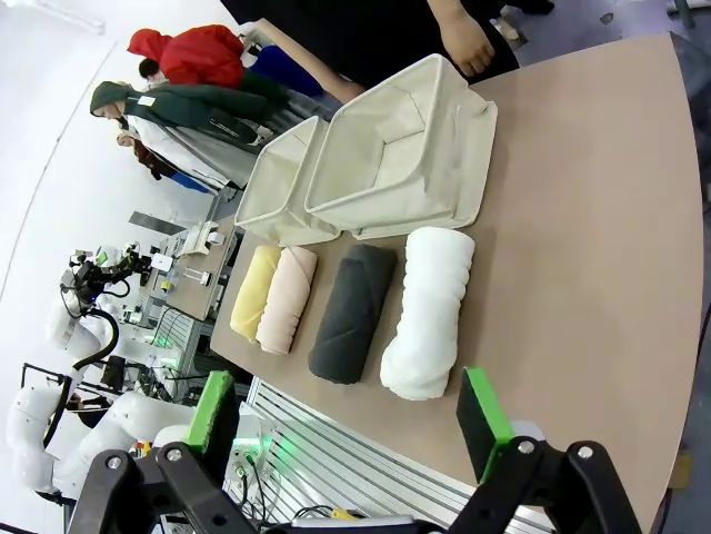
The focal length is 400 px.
Where along the depth axis is point (188,378), counting from the camera in cm? Format: JSON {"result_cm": 201.4}
Guess how far point (589,415) is from the lens. Measure in cm. Format: JSON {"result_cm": 32.7}
Give me the range from the camera to the white towel. Measure in cm. Format: JSON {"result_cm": 45.7}
